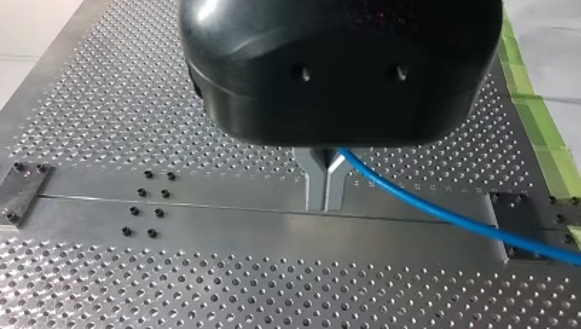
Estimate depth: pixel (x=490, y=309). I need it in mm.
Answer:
456
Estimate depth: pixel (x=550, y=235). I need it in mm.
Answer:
521
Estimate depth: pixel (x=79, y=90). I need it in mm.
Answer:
692
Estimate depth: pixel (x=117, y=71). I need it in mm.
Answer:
727
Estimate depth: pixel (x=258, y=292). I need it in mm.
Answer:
466
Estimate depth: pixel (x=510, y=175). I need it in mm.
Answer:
586
